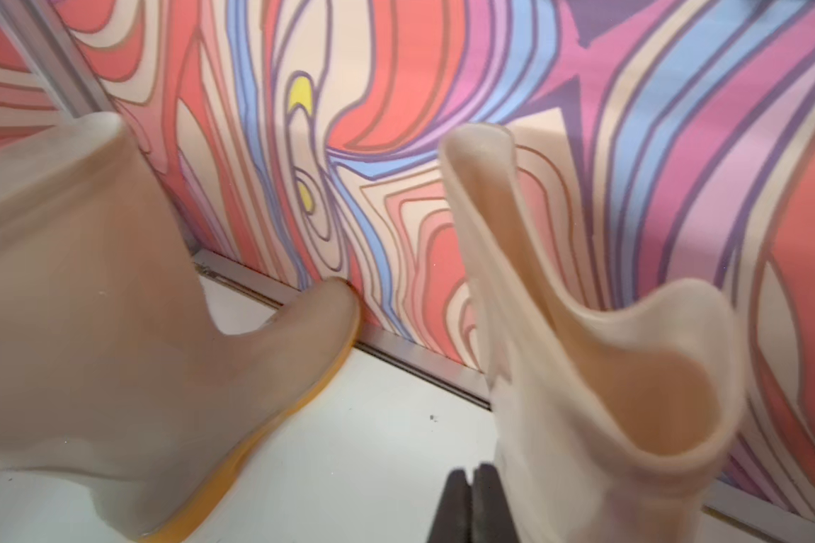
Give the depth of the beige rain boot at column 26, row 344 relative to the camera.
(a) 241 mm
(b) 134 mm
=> a
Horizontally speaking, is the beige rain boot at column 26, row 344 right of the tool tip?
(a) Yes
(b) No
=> b
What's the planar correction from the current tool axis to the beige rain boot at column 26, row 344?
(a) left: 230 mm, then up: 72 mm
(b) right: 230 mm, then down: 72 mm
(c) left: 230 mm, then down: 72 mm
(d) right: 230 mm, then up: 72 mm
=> c
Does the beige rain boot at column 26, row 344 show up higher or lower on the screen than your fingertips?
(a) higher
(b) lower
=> a
